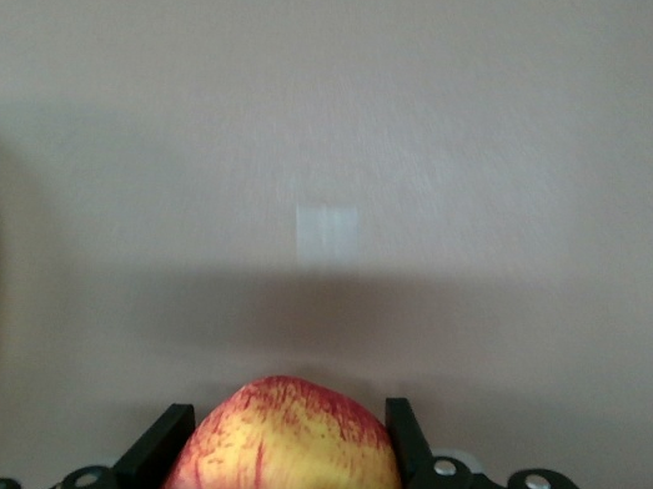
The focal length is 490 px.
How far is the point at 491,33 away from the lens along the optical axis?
0.182 meters

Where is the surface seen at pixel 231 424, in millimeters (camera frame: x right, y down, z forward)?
(-25, 46, 125)

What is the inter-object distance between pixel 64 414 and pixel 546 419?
193 mm

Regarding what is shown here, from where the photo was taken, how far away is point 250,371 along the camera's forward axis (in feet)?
0.630

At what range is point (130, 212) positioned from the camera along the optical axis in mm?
192

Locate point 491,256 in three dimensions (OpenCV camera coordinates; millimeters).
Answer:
(63, 5, 186)

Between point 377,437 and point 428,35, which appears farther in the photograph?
point 428,35

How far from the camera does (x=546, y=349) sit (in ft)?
0.614

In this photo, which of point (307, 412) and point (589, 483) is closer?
point (307, 412)

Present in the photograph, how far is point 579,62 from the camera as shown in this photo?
18.1cm

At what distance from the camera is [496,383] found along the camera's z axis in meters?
0.189

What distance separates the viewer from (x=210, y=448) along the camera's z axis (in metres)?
0.121

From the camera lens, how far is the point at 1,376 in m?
0.198

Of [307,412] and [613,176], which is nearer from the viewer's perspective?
[307,412]

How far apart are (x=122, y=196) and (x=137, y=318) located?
4.9 centimetres

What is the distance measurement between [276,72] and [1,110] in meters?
0.114

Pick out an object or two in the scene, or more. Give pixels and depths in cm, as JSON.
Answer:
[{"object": "red-and-yellow streaked apple", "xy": [280, 464], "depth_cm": 11.6}]

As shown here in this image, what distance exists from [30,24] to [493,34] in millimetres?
183
